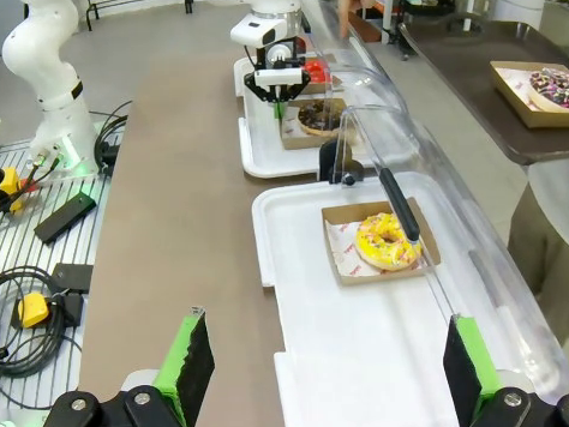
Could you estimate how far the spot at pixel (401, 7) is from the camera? Maybe 284.5 centimetres.
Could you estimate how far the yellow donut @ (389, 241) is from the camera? Maybe 59.5 centimetres.
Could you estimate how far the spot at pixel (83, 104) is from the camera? Maybe 97.6 centimetres.
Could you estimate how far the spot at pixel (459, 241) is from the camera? Maybe 59.5 centimetres.
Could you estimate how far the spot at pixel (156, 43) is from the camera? Maybe 325.5 centimetres.
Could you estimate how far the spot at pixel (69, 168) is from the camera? Maybe 98.3 centimetres.
